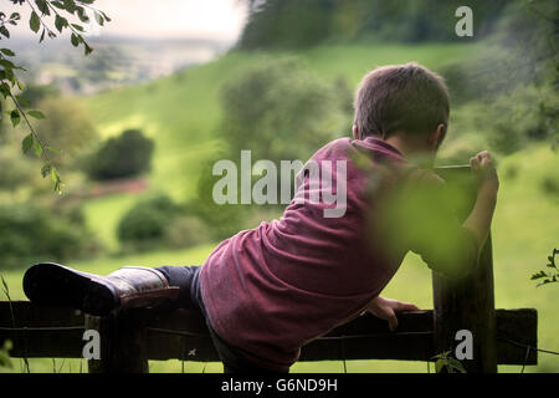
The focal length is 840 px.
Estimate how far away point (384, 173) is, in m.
1.438
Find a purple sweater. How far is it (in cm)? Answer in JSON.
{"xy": [299, 269], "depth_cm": 144.1}
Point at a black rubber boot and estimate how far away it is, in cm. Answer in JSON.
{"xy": [97, 287], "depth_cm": 139.0}
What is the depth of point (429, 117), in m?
1.509
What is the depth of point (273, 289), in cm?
144.7
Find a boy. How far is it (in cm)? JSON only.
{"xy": [314, 246], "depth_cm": 143.9}
